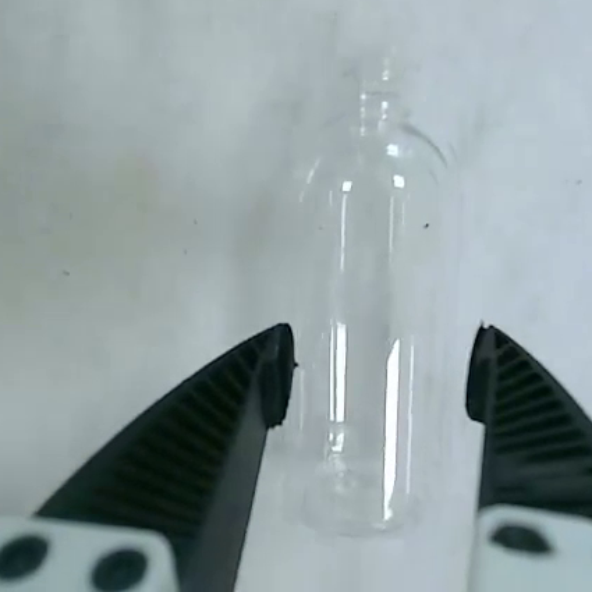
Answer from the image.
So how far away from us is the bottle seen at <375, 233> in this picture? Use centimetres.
Close to 18.0 cm.
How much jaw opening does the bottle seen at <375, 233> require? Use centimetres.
Around 4.4 cm across.
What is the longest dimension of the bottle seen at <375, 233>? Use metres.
I'd guess 0.138 m.
